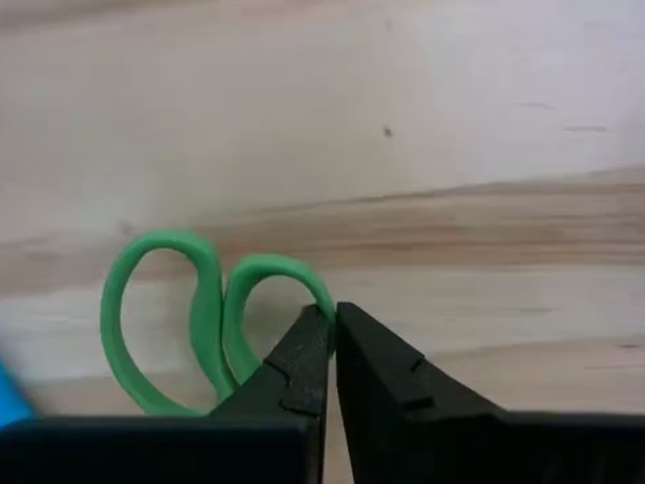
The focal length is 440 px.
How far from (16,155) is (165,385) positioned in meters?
0.07

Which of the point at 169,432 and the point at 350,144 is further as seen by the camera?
the point at 350,144

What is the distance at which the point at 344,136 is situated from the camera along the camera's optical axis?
4.00 inches

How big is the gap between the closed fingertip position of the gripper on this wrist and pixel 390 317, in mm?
16

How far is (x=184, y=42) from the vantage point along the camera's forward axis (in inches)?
3.82

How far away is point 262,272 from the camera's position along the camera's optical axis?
0.11 m

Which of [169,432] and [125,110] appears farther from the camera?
[125,110]

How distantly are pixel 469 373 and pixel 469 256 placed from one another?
0.03 metres

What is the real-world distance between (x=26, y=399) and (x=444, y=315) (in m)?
0.12

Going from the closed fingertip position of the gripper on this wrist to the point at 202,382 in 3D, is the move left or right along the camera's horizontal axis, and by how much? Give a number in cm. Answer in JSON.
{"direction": "left", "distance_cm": 3.5}

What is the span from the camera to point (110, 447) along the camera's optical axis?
0.116 feet

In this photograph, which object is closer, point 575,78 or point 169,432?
point 169,432

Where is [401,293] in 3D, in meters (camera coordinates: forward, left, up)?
(0.111, -0.019, -0.013)

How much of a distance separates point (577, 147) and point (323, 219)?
5.9 cm

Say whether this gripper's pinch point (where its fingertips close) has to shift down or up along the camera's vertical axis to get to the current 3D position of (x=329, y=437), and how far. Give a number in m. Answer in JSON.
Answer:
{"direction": "down", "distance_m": 0.035}

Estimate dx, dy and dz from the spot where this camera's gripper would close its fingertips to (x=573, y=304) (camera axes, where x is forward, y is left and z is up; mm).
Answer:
(0, -60, 5)

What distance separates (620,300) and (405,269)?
0.05 metres

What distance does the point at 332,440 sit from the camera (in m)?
0.12

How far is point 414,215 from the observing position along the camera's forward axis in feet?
0.35

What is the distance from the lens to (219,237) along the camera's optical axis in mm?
108

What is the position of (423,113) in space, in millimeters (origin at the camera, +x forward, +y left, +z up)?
(100, -23, 29)

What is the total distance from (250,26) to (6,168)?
2.83 inches

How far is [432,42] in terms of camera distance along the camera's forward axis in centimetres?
9.6

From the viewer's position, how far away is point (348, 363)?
84mm

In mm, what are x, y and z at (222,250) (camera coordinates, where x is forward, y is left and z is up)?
(109, 26, -2)
